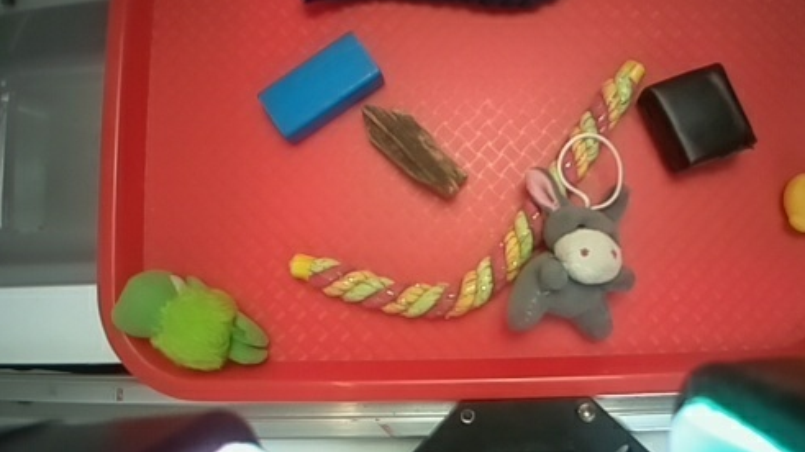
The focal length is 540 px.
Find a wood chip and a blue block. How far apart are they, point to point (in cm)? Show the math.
Wood chip: pixel (415, 149), depth ≈ 27.7 cm
Blue block: pixel (318, 84), depth ≈ 27.9 cm
Difference across the image ≈ 6.2 cm
Depth difference = 27.9 − 27.7 = 0.2 cm
Total distance = √(difference across the image² + depth difference²) = √(6.2² + 0.2²) = 6.2 cm
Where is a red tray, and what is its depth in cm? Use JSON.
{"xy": [476, 377], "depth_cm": 27.3}
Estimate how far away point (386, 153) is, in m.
0.282
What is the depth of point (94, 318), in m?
0.284
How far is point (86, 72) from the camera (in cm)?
29.1
